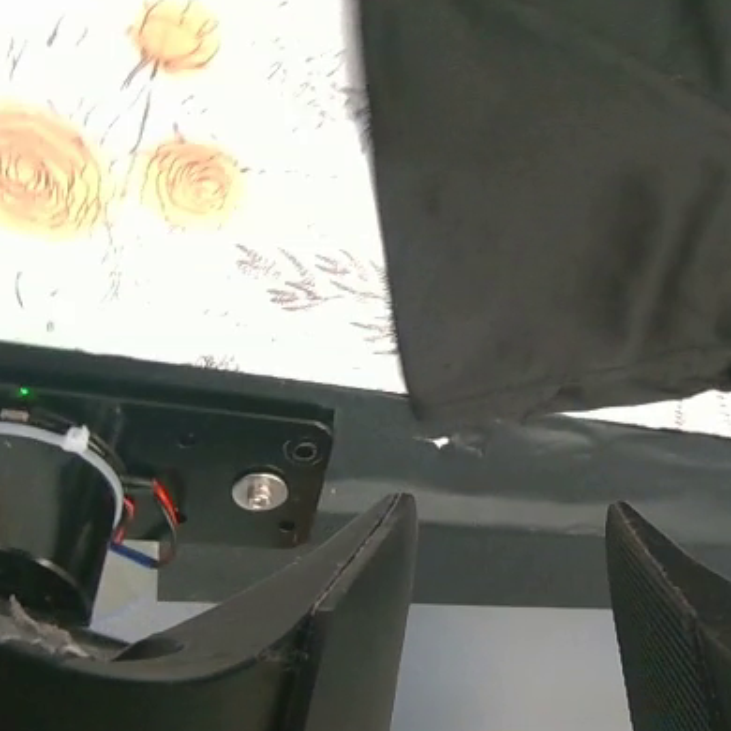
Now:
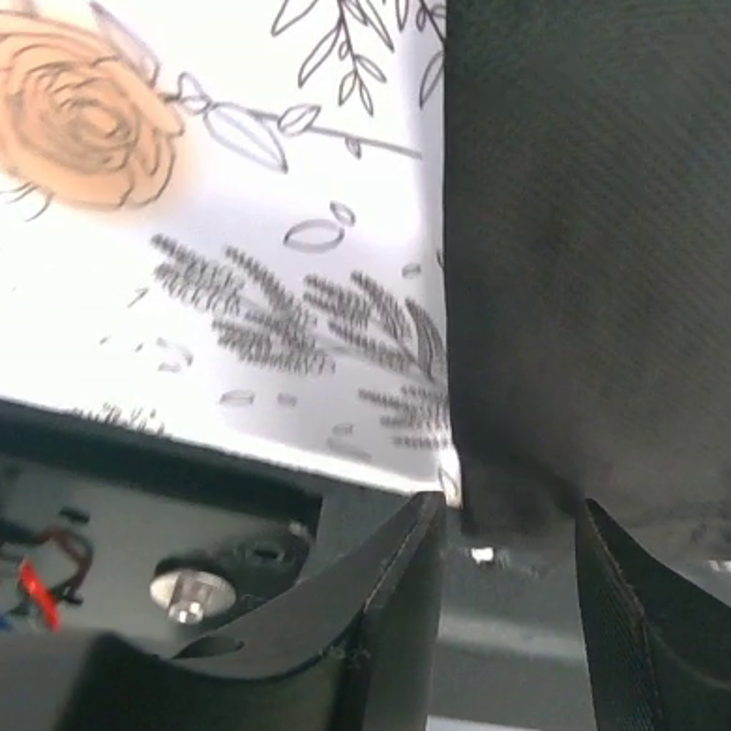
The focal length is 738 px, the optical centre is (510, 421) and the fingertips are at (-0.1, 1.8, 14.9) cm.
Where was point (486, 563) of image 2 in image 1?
[445, 446]
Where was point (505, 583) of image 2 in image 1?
[459, 463]
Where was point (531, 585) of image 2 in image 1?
[477, 460]
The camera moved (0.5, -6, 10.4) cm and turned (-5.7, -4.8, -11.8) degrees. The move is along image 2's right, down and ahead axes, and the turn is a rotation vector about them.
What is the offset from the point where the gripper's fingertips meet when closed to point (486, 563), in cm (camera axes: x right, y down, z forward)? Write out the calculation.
Same point in image 1: (445, 446)
Lens distortion: small
With the camera's turn undone = (445, 446) rotated by (5.7, 4.8, 11.8) degrees = (510, 366)
Disparity in y = 366 - 563 = -197 px
Pixels from centre = 366 - 421 = -55 px
Depth = (focal length * move down - pixels from centre * move ahead) / disparity = (738 * (-6) - (-55) * 10.4) / (-197) = (-4428 - (-572)) / (-197) = -3856 / (-197) = 19.6 cm
Right of the camera = (x - centre x) * depth / focal length = (486 - 510) * 19.6 / 738 = -0.6 cm
Down from the camera = (y - centre y) * depth / focal length = (563 - 421) * 19.6 / 738 = 3.8 cm
From the fingertips = (right, down, depth) - fingertips = (-0.6, 3.8, 19.6) - (-0.1, 1.8, 14.9) = (-0.5, 2.0, 4.7) cm
Between the fingers? no
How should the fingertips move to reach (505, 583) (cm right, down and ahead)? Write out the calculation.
Same point in image 1: (459, 463)
Lens distortion: small
With the camera's turn undone = (459, 463) rotated by (5.7, 4.8, 11.8) degrees = (521, 385)
Disparity in y = 385 - 583 = -198 px
Pixels from centre = 385 - 421 = -36 px
Depth = (focal length * move down - pixels from centre * move ahead) / disparity = (738 * (-6) - (-36) * 10.4) / (-198) = (-4428 - (-374.4)) / (-198) = -4053.6 / (-198) = 20.5 cm
Right of the camera = (x - centre x) * depth / focal length = (505 - 510) * 20.5 / 738 = -0.1 cm
Down from the camera = (y - centre y) * depth / focal length = (583 - 421) * 20.5 / 738 = 4.5 cm
From the fingertips = (right, down, depth) - fingertips = (-0.1, 4.5, 20.5) - (-0.1, 1.8, 14.9) = (0.0, 2.7, 5.6) cm
Between the fingers? no
